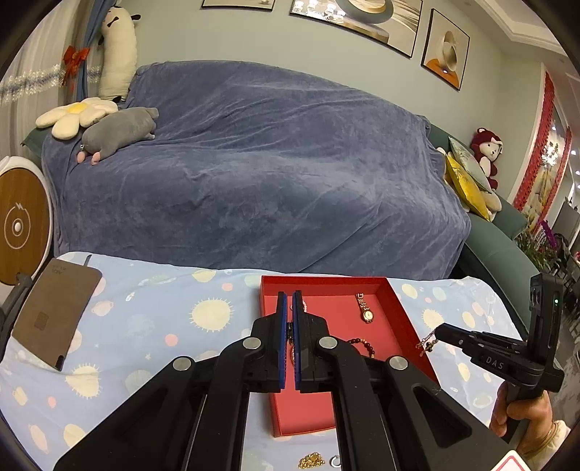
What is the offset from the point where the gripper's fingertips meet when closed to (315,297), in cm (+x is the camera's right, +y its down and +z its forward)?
(4.4, 6.2, 26.7)

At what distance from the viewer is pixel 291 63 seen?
3.644 feet

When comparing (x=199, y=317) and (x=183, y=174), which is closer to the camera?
(x=199, y=317)

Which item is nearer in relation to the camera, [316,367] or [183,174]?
[316,367]

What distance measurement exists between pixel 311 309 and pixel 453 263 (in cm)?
112.8

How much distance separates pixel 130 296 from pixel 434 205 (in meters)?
1.28

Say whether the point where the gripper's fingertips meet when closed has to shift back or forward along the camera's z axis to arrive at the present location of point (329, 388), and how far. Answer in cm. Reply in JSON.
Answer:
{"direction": "back", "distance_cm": 6.5}

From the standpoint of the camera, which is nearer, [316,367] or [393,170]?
[316,367]

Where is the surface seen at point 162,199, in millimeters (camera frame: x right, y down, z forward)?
(-460, -159, 701)

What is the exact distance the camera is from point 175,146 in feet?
2.81

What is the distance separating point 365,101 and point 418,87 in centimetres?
62.6

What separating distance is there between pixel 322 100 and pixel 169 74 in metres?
0.95

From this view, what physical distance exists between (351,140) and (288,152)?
38.4cm

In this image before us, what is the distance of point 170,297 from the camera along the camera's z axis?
1.054 ft

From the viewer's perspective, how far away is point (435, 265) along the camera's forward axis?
1007mm

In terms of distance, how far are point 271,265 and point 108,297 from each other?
63.0 centimetres

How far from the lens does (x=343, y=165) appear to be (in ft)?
3.48

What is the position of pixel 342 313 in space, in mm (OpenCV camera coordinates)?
(90, 125, 379)

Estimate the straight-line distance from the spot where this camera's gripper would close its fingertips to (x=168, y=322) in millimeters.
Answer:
257

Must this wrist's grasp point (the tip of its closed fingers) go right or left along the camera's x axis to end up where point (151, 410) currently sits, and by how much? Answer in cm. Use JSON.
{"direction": "left", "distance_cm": 4.3}

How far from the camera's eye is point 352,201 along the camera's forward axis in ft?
2.79

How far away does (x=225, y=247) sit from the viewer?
82.0cm

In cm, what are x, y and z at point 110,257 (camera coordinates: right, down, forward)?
(-36.5, 2.8, 34.5)

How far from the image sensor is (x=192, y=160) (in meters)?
0.79

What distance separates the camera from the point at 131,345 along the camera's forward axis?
23.6 cm

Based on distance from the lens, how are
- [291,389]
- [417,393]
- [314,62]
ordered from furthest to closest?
1. [314,62]
2. [291,389]
3. [417,393]

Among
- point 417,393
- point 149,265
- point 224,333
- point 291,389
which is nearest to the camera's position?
point 417,393
